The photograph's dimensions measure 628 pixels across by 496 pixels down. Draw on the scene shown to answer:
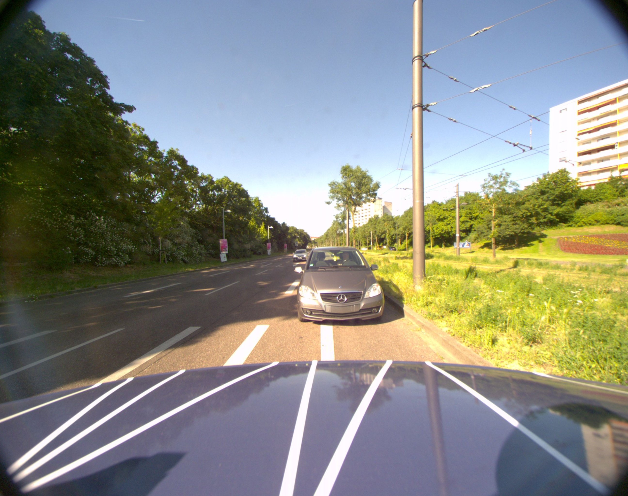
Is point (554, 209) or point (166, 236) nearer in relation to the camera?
point (166, 236)

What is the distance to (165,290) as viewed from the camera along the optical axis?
971cm

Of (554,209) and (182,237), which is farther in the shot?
(554,209)

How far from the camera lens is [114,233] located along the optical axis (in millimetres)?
16044

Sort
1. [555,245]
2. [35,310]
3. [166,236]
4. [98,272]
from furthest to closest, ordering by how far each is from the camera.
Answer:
[555,245] → [166,236] → [98,272] → [35,310]

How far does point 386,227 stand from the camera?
4809cm

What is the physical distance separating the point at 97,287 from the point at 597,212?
57.7m

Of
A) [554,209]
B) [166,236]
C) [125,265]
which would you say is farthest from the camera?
[554,209]

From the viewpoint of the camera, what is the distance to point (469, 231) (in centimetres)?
4700

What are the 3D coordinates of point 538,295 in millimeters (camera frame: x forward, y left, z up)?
(5121, -5186, -1049)

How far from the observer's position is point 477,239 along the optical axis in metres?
44.0

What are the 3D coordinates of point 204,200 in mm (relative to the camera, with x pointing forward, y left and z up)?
(26344, 13241, 5965)

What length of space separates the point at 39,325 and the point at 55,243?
1056 cm

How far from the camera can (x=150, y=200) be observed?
20.0 meters

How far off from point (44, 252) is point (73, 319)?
10.2 m

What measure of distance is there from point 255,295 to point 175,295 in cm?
329

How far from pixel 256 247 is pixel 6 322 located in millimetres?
40791

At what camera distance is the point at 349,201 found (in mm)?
17546

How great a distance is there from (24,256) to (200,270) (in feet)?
29.6

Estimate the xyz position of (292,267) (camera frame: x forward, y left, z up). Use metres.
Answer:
(19.83, 2.08, -1.49)

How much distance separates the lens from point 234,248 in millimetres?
34121

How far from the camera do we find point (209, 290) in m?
9.58

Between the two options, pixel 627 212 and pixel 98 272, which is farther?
pixel 627 212
